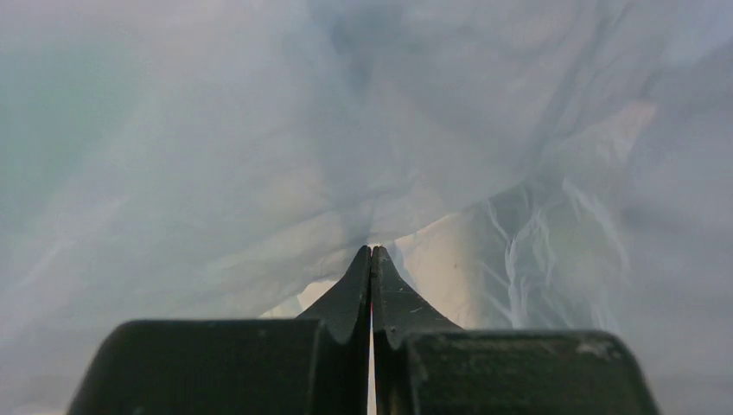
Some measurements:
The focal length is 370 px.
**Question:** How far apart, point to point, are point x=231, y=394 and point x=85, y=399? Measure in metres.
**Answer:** My estimate is 0.012 metres.

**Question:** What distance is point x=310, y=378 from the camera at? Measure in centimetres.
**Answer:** Around 3.2 centimetres.

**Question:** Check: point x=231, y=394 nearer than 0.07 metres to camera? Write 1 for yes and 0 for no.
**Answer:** 1

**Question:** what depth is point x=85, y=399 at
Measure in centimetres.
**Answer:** Its depth is about 3.0 centimetres.

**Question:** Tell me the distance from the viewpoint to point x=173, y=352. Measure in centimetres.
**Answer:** Looks like 3.2 centimetres.

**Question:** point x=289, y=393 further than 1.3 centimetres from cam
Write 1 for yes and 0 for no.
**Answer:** 1

